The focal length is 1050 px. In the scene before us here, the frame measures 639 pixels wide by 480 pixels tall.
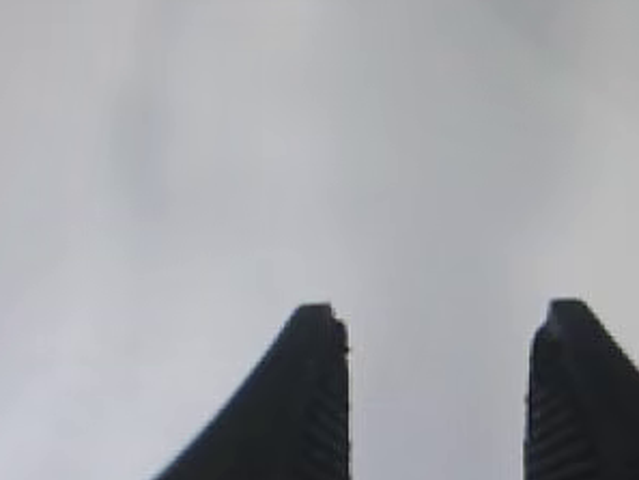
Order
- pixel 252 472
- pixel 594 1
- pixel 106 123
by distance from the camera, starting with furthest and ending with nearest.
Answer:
pixel 106 123 → pixel 594 1 → pixel 252 472

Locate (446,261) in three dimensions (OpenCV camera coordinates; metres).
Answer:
(0.036, 0.006, 0.298)

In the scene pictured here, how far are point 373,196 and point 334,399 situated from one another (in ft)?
0.648

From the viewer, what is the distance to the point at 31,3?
0.317 m

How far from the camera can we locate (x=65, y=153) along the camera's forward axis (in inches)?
12.56

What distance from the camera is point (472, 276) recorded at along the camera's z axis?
0.297 m

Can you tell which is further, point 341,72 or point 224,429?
point 341,72

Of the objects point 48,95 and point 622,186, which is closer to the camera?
point 622,186

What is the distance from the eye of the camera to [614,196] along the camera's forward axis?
0.939ft

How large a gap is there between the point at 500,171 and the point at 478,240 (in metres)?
0.020

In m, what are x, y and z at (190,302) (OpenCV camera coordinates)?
(-0.037, 0.017, 0.315)

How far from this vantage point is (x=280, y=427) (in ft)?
0.301

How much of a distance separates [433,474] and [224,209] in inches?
3.74

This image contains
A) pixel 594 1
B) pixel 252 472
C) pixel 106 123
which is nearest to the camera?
pixel 252 472

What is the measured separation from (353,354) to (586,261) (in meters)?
0.071

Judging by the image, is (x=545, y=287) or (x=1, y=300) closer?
(x=545, y=287)

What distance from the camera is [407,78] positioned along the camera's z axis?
0.296 metres

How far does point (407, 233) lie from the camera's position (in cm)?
30.0

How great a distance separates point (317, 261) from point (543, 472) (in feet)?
0.655

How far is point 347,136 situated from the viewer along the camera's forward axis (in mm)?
301

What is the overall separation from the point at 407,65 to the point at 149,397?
0.397 feet

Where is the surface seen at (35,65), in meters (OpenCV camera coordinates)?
(-0.083, -0.052, 0.319)

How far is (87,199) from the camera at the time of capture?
1.046ft
